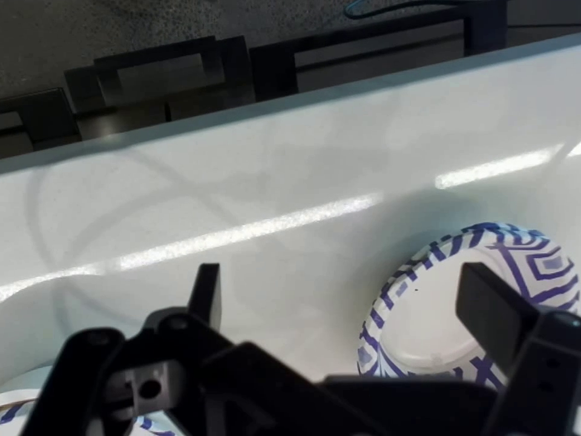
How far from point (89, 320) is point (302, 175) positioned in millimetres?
156

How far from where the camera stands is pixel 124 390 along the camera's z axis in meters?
0.11

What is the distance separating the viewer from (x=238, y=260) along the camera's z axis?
27.4 centimetres

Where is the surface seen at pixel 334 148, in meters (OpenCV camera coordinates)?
(0.025, -0.041, 0.263)

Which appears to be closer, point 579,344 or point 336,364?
point 579,344

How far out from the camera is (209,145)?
24.2 cm

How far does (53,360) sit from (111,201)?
112 millimetres

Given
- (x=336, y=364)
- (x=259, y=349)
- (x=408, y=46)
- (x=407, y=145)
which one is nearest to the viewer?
(x=259, y=349)

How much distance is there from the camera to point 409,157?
10.98 inches

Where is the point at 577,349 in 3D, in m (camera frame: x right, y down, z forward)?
(0.063, 0.029, 0.103)

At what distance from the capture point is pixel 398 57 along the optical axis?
14.62 inches

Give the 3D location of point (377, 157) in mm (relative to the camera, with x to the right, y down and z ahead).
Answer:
(52, -36, 273)

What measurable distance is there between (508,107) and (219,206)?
0.19m

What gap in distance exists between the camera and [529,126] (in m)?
0.29

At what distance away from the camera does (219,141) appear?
9.56 inches

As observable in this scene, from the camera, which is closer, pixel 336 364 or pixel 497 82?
pixel 497 82

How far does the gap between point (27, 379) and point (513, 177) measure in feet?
1.05

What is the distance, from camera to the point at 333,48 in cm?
35.8

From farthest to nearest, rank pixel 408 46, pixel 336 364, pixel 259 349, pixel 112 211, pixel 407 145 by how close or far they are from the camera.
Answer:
pixel 408 46, pixel 336 364, pixel 407 145, pixel 112 211, pixel 259 349

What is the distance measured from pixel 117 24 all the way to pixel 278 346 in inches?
36.89

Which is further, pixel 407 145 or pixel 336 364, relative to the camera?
pixel 336 364

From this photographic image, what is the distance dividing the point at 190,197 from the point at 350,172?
3.81 inches

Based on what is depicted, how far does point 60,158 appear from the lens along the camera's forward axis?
0.23 metres
